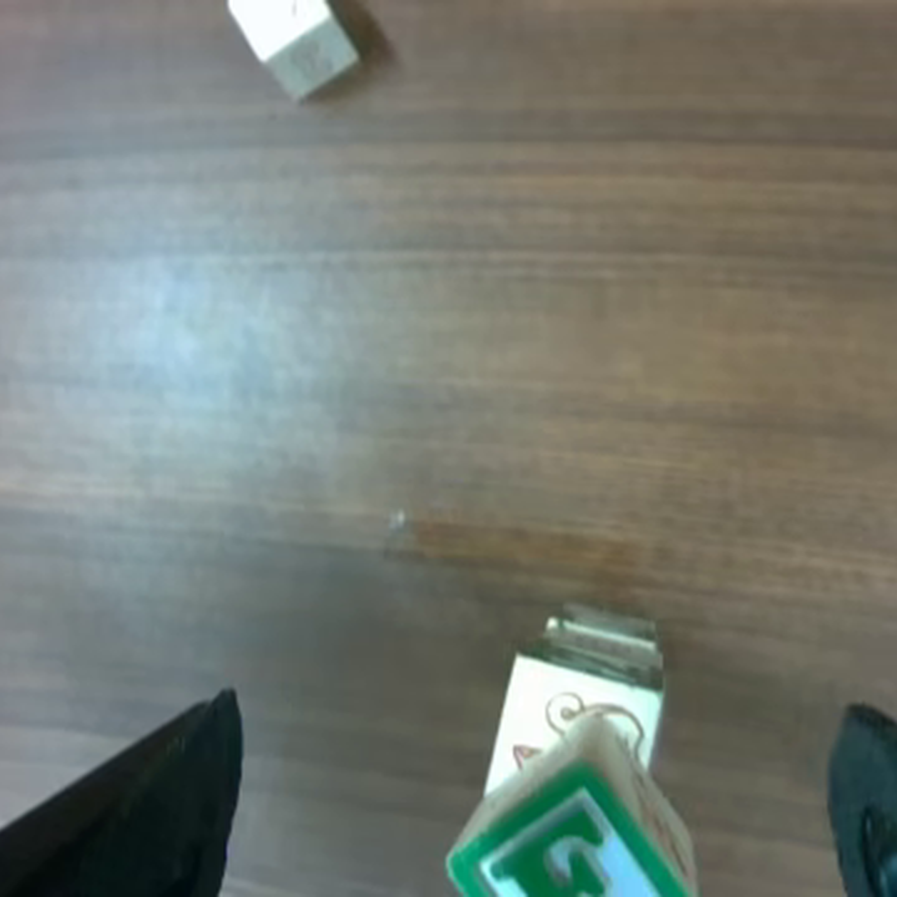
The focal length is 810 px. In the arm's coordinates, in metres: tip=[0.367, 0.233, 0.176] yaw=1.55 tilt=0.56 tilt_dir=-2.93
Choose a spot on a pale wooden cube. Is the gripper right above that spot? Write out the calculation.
Pale wooden cube: at (320, 63)
Where the gripper would land: (587, 654)
Gap right in the image ≈ -0.110 m
Gap up in the image ≈ 0.203 m
Image right, in the arm's axes = (cos(yaw), sin(yaw)) = (cos(1.55), sin(1.55)) = (0.021, 1.000)
Image up, in the arm's axes = (-sin(yaw), cos(yaw)) = (-1.000, 0.021)
Move = gap right × image right + gap up × image up = -0.110 × (0.021, 1.000) + 0.203 × (-1.000, 0.021) = (-0.205, -0.106) m
Goal = tip + move = (0.367, 0.233) + (-0.205, -0.106) = (0.162, 0.127) m
Length of the move = √((-0.205)² + (-0.106)²) = 0.231 m
Lined up (within 0.02 m)? 0.231 ≥ 0.02, so no
